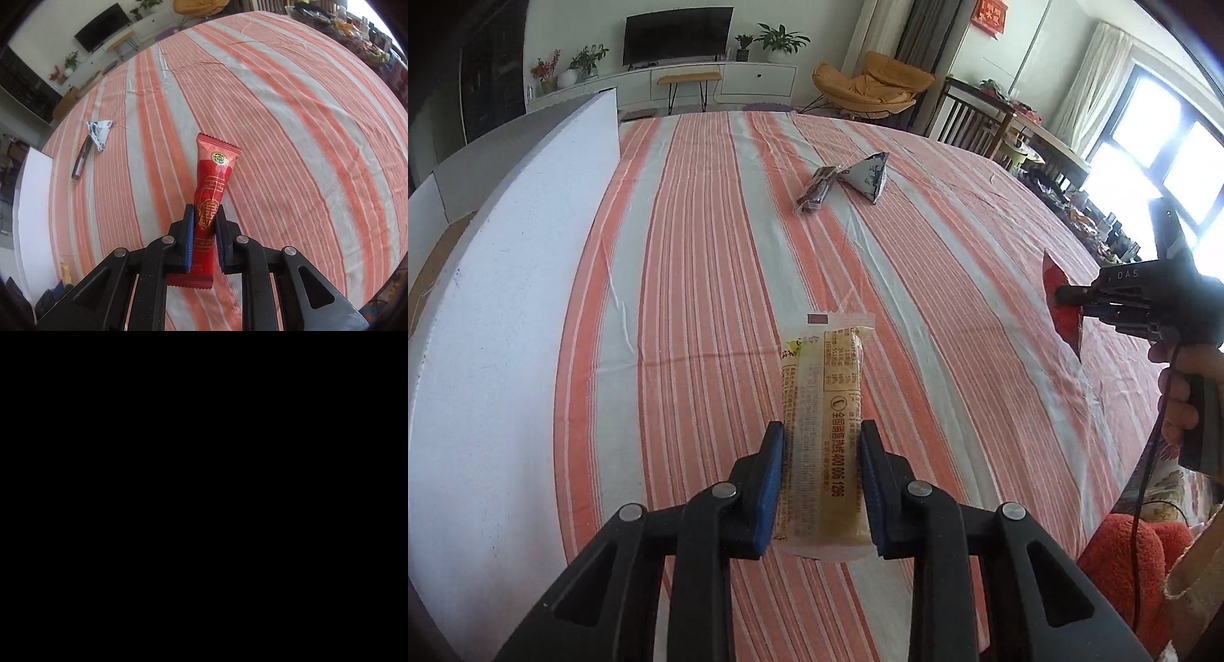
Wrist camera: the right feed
The spot at (841, 192) appears at a camera distance of 304 mm.
The spot at (581, 388) appears at a camera distance of 137 mm.
The spot at (601, 447) appears at a camera distance of 125 mm.
The spot at (999, 337) appears at a camera distance of 234 mm.
